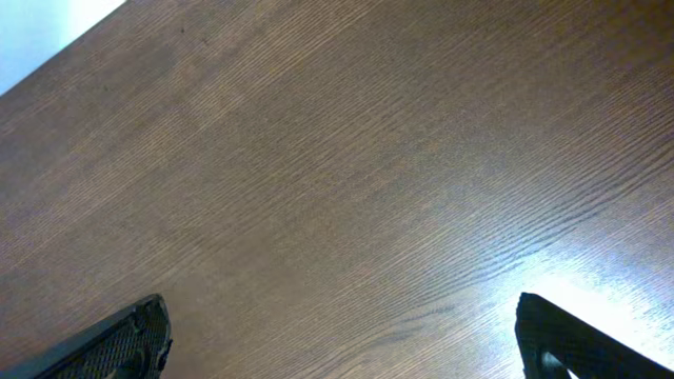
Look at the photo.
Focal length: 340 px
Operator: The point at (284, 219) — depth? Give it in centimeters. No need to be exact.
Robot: Approximately 33 cm
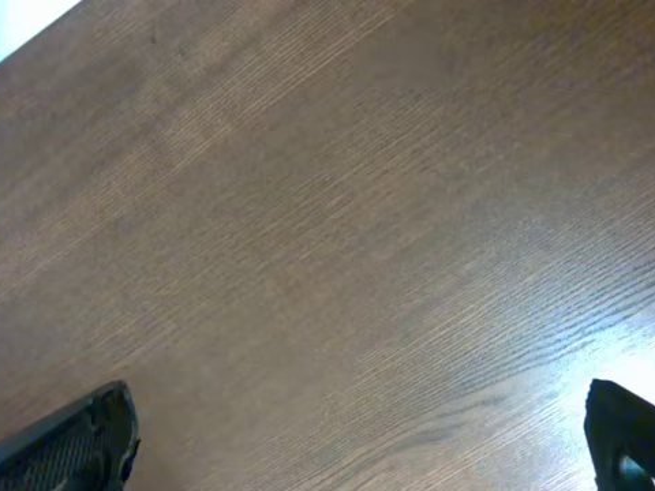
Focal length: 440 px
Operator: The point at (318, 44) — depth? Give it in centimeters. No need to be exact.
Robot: Approximately 32 cm
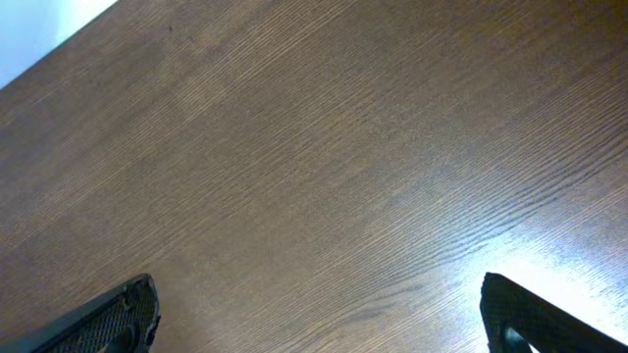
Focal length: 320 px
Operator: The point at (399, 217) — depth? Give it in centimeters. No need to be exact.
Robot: Approximately 32 cm
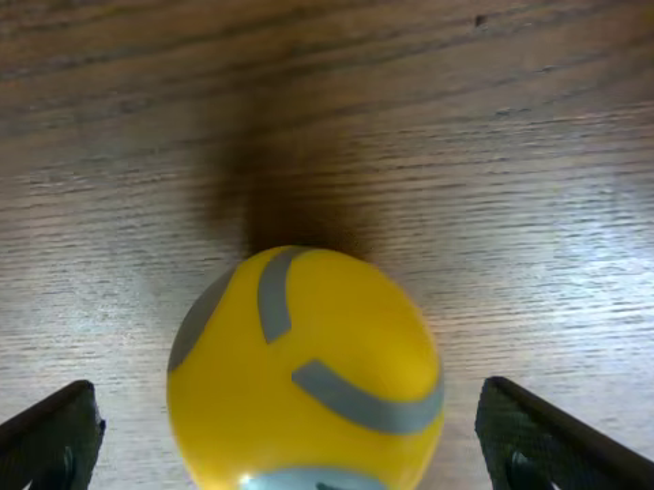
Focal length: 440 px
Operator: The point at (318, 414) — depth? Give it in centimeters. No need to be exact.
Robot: Approximately 7 cm
